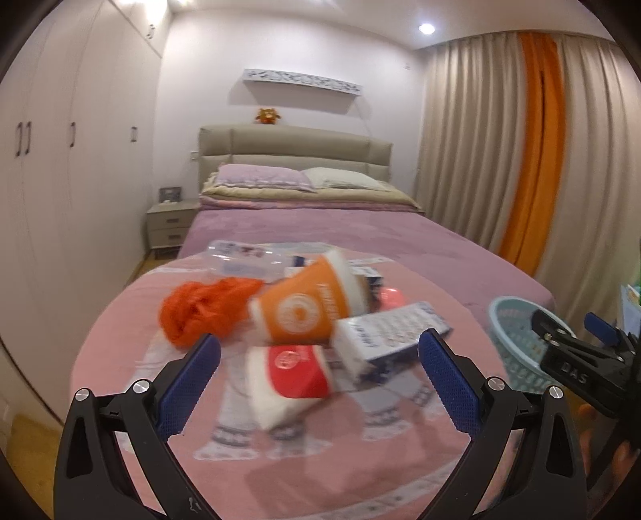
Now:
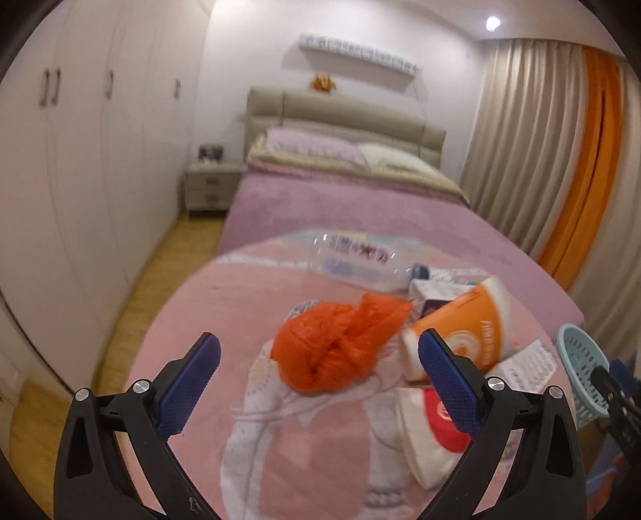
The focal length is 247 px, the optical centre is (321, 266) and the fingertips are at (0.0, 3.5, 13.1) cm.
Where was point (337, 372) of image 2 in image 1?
[196, 329]
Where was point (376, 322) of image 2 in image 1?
[225, 293]
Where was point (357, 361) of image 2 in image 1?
[208, 320]
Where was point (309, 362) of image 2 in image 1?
[177, 322]
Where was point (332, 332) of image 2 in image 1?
[191, 300]
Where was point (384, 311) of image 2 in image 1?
[233, 284]
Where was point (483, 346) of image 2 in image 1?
[323, 306]
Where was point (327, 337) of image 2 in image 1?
[188, 303]
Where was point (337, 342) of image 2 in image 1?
[195, 307]
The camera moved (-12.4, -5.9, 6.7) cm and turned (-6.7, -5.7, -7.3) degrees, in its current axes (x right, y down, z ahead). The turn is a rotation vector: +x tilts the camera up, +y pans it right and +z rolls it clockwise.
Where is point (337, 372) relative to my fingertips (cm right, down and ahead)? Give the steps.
Same point in image 1: (196, 329)
Lens distortion: too large to triangulate
Depth by eye ≈ 17.8 cm
Right of the camera ≈ 1.3 cm
Down from the camera ≈ 8.2 cm
From the fingertips = (right, down, depth) - fingertips = (1.3, 8.2, 17.8) - (0.0, 3.5, 13.1) = (1.3, 4.7, 4.7) cm
If I closed now, would that point be between the fingertips? no
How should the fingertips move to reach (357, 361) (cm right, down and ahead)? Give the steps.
Same point in image 1: (208, 320)
Lens distortion: too large to triangulate
Depth by eye ≈ 18.0 cm
Right of the camera ≈ 2.8 cm
Down from the camera ≈ 7.4 cm
From the fingertips = (right, down, depth) - fingertips = (2.8, 7.4, 18.0) - (0.0, 3.5, 13.1) = (2.8, 3.9, 4.9) cm
If I closed now, would that point be between the fingertips? no
